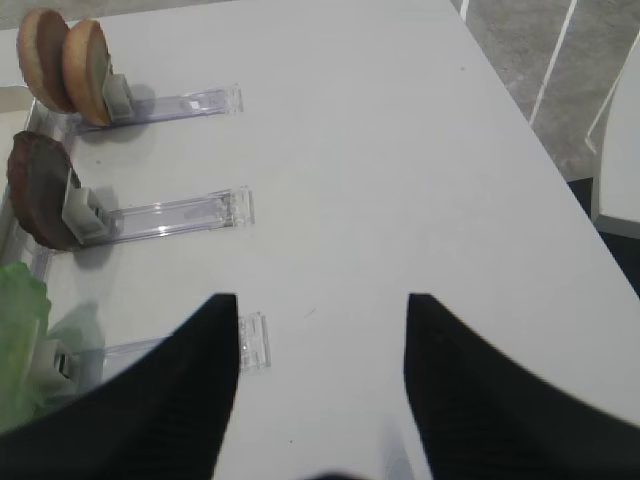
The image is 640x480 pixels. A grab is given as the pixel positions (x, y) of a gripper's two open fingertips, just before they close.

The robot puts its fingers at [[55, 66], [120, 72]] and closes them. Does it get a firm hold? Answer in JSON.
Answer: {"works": true}

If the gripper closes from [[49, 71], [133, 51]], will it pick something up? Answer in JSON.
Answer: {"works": true}

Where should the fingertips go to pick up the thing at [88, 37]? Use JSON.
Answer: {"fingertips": [[60, 97], [116, 40]]}

